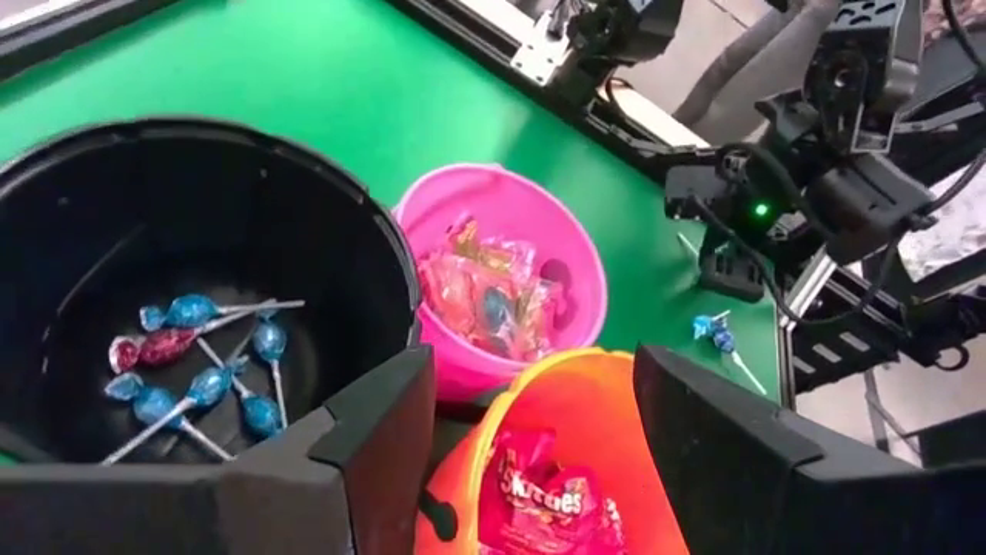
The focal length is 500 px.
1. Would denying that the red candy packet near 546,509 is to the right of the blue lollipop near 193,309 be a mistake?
yes
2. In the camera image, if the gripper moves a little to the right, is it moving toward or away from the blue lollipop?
away from
